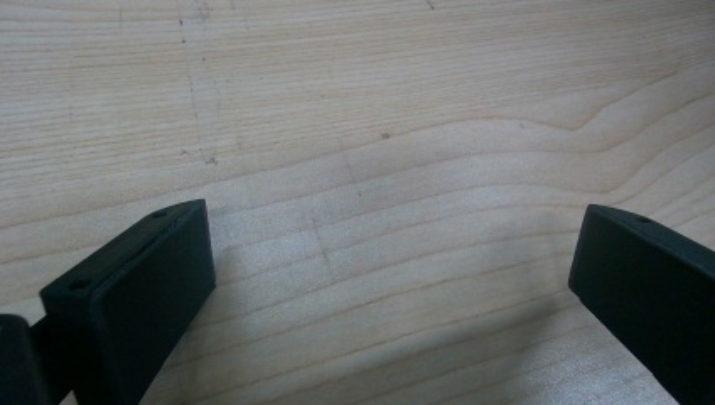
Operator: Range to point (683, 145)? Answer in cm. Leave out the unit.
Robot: 12.8
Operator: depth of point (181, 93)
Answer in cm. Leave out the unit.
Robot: 12.3
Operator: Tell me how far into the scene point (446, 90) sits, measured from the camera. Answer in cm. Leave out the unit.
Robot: 13.2
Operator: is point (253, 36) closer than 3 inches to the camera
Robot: no
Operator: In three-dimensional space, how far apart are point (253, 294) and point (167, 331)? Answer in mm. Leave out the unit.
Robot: 29
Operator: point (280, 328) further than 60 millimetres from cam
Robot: yes
